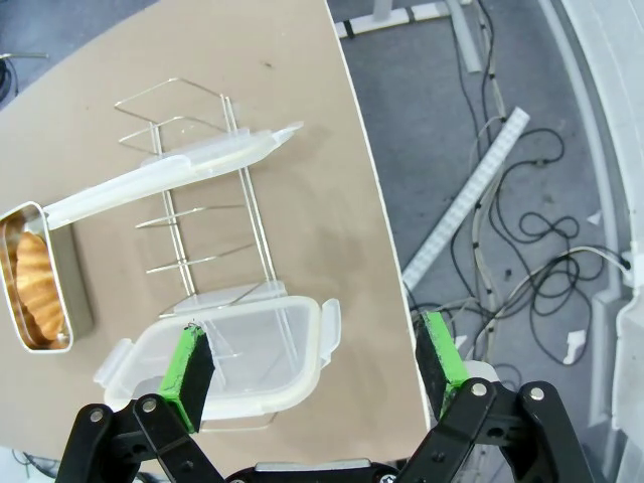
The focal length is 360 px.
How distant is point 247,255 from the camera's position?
364mm

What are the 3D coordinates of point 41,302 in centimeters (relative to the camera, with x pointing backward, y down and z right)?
(-36.9, 6.7, -35.9)

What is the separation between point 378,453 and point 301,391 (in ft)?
0.765

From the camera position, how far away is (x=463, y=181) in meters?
1.182

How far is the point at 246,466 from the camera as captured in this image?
16.03 inches

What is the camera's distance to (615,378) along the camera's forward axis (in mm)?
1104

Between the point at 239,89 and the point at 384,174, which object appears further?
the point at 384,174

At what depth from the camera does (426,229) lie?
1226 millimetres

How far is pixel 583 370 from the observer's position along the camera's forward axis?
121.1cm

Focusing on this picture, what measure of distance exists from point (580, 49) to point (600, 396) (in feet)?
4.795

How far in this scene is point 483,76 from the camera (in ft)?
3.655

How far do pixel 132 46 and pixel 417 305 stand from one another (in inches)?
45.78

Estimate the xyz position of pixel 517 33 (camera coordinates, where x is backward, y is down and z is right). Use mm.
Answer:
(-1067, -809, 733)

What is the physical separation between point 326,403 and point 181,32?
44.2 centimetres

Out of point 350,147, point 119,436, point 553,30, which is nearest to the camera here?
point 119,436

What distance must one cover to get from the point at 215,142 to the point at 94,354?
0.324 m

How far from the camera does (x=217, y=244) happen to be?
0.366 meters

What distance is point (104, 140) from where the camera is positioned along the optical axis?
0.367 m

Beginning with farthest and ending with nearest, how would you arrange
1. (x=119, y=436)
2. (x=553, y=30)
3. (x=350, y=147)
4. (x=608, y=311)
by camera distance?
(x=608, y=311) → (x=553, y=30) → (x=350, y=147) → (x=119, y=436)

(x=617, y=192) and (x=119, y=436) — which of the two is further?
(x=617, y=192)

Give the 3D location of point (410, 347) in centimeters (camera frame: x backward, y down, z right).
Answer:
(-36.0, 10.0, 9.0)
